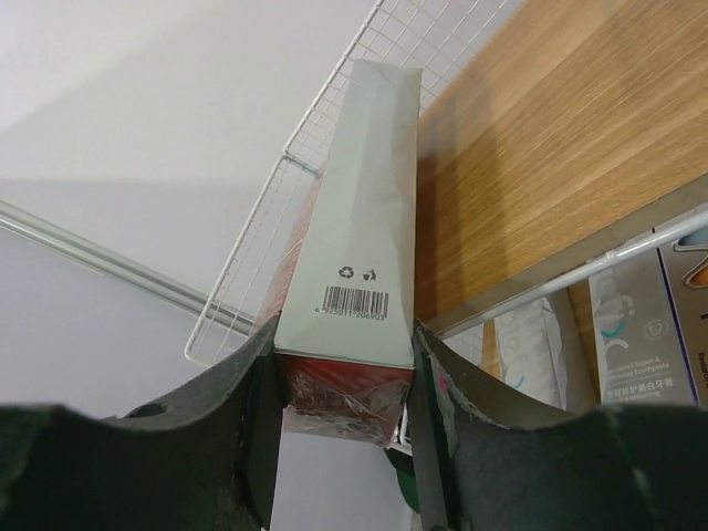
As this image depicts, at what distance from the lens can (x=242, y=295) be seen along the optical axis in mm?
740

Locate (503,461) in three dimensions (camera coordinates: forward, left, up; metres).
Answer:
(0.054, -0.019, -0.025)

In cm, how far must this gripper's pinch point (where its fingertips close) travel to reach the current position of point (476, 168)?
9.8

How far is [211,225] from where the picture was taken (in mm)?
630

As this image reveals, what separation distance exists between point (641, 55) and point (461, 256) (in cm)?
8.6

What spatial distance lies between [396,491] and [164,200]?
664 millimetres

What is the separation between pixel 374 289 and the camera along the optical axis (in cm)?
13.0

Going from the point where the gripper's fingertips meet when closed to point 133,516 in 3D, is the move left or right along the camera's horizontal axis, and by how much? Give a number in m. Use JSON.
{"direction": "left", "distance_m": 0.023}

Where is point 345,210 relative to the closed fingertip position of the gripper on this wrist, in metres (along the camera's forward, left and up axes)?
(0.004, 0.000, 0.040)

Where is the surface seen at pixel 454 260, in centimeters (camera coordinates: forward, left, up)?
(17.3, -4.1, 0.2)

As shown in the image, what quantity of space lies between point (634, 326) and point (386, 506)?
2.332 ft

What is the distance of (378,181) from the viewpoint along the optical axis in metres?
0.17

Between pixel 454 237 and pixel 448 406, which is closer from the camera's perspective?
pixel 448 406

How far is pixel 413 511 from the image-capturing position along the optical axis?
2.416 feet

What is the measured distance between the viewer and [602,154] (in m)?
0.13

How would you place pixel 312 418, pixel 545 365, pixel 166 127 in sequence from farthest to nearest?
pixel 166 127 → pixel 545 365 → pixel 312 418

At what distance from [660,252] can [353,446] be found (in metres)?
0.71

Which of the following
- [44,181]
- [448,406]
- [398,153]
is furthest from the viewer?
[44,181]

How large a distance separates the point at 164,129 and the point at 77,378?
1.340 ft

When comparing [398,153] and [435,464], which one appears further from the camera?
[398,153]

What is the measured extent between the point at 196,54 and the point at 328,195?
1.173 feet

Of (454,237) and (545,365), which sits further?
(545,365)

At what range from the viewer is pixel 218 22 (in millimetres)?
397

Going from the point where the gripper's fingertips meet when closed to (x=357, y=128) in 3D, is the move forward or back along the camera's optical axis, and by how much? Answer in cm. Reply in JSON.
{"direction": "forward", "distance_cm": 4.1}

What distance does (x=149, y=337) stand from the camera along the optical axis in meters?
0.73

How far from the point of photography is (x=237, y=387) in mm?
85

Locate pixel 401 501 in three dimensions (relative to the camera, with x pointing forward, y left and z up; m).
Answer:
(0.783, -0.090, -0.429)
